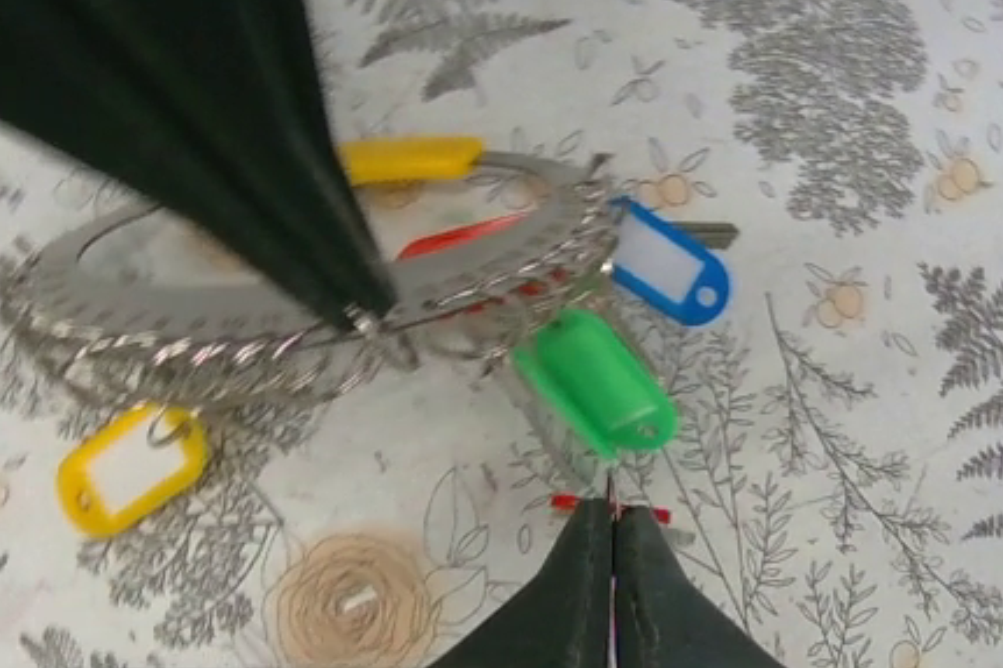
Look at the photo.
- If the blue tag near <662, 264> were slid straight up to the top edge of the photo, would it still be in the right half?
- Yes
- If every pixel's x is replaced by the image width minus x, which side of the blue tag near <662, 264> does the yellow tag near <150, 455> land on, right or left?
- Right
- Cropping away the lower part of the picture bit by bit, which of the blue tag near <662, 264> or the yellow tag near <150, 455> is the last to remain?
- The blue tag
